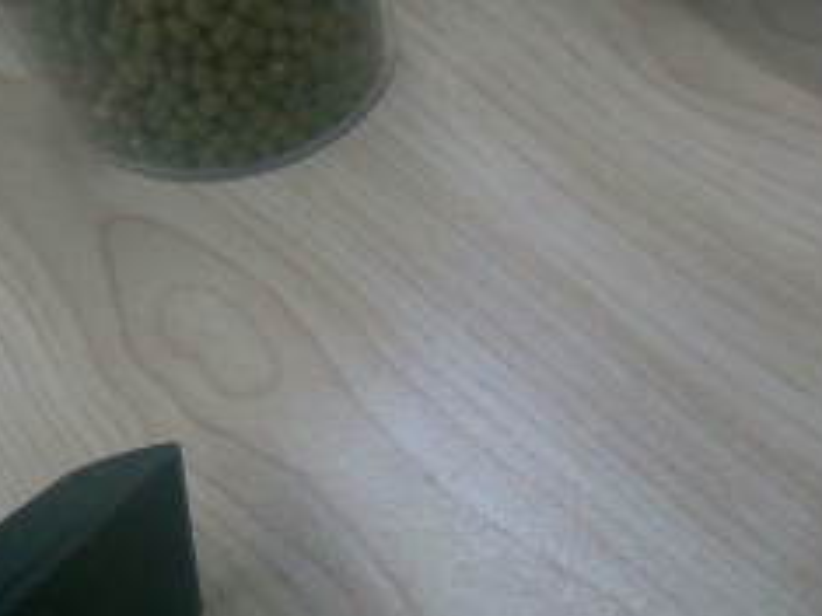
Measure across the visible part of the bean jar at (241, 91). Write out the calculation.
Physical size ≈ 4.6 cm
Edges: (61, 91), (379, 91)
Size in the image = 379 - 61 = 318 px
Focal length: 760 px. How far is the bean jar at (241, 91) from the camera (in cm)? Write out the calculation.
Depth = focal length * physical size / size in the image = 760 * 4.6 / 318 = 11.0 cm
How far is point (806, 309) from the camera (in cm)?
10.4
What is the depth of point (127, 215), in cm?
11.3
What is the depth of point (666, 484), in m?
0.093
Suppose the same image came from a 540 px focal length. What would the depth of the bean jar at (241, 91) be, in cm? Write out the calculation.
Depth = focal length * physical size / size in the image = 540 * 4.6 / 318 = 7.8 cm
